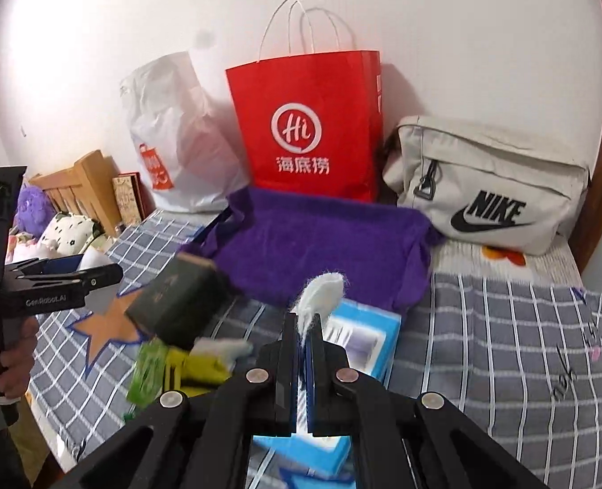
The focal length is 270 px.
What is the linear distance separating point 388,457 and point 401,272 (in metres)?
0.325

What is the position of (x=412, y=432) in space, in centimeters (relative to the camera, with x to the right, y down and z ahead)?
(3.2, 5.3, 6.0)

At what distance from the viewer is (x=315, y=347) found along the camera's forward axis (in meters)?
0.096

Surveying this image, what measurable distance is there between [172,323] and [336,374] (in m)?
0.256

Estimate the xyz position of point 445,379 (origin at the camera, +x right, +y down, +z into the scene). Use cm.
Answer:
(14.9, 13.8, 22.8)

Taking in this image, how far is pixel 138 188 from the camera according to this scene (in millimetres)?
821

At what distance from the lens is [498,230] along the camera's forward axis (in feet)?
1.095

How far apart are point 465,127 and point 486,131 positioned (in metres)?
0.041

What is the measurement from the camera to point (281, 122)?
406 mm

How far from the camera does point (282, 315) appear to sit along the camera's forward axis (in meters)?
0.330

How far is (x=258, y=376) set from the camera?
0.251 ft

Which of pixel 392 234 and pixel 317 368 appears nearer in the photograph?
pixel 317 368

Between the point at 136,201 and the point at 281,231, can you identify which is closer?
the point at 281,231

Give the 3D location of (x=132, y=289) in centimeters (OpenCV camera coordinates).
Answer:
(-28.4, 7.5, 39.6)

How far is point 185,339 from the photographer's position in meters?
0.297

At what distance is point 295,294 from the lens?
31.1 centimetres

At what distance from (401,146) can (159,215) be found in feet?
1.681

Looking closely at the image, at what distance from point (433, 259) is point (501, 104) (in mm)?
312

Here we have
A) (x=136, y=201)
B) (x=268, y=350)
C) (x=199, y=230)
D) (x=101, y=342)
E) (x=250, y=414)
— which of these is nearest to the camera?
(x=250, y=414)

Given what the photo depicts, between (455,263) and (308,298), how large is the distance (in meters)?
0.318

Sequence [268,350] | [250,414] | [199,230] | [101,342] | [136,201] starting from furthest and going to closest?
[136,201] → [199,230] → [101,342] → [268,350] → [250,414]

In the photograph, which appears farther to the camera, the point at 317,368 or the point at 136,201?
the point at 136,201

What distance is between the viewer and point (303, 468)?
18.8cm
